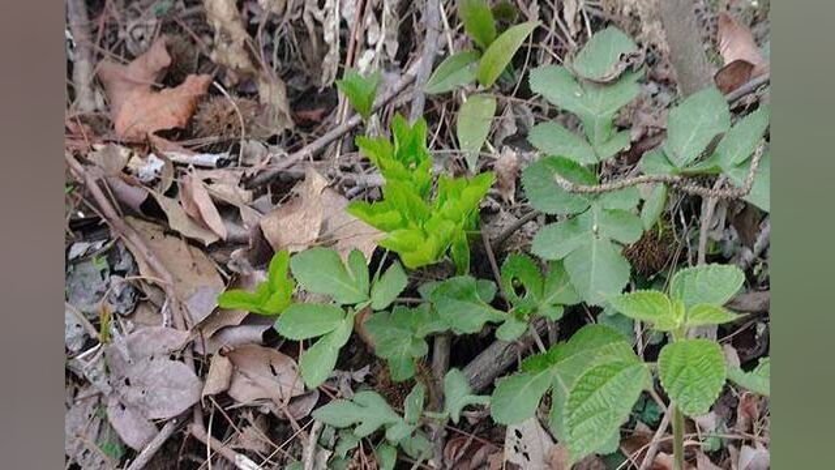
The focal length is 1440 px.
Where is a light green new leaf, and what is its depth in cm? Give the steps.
Location: (602, 404)
Edges: (570, 454), (633, 362)
Span in the image = √((633 − 570)² + (454 − 362)²) = 112 px
Actual span ≈ 7.1 cm
Depth = focal length × actual span / span in the image = 1440 × 7.1 / 112 = 91.3 cm
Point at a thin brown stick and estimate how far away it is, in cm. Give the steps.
Location: (666, 179)
Edges: (559, 184), (752, 179)
Span in the image = √((752 − 559)² + (184 − 179)²) = 193 px
Actual span ≈ 13.7 cm
Depth = focal length × actual span / span in the image = 1440 × 13.7 / 193 = 102.2 cm
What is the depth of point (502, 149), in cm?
115.6
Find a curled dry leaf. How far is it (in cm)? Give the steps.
Location: (146, 101)
Edges: (106, 92), (205, 93)
Span in the image = √((205 − 106)² + (93 − 92)²) = 99 px
Actual span ≈ 9.0 cm
Depth = focal length × actual span / span in the image = 1440 × 9.0 / 99 = 130.9 cm
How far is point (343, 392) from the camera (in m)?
1.120
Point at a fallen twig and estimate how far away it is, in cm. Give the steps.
Location: (326, 137)
Edges: (248, 187), (414, 78)
Span in the image = √((414 − 248)² + (187 − 78)²) = 199 px
Actual span ≈ 16.9 cm
Depth = focal length × actual span / span in the image = 1440 × 16.9 / 199 = 122.3 cm
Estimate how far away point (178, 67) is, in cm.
133.5
